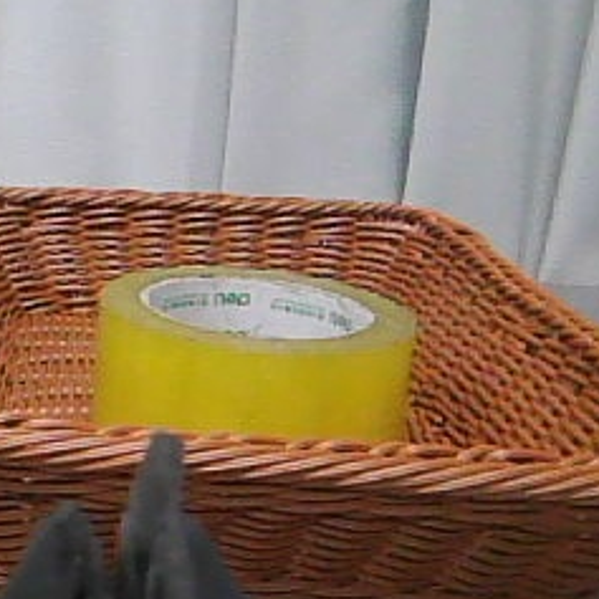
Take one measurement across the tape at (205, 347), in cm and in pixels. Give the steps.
Real size ≈ 10.3 cm
Edge pixels: (99, 342), (410, 360)
Size in the image = sqrt((410 - 99)^2 + (360 - 342)^2) = 312 px
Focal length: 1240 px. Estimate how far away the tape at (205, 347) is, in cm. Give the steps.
Depth = focal length * real size / size in the image = 1240 * 10.3 / 312 = 40.9 cm
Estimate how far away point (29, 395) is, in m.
0.50
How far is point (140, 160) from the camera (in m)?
0.78
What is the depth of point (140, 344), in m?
0.40
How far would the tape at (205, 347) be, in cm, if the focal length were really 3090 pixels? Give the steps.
Depth = focal length * real size / size in the image = 3090 * 10.3 / 312 = 102.0 cm
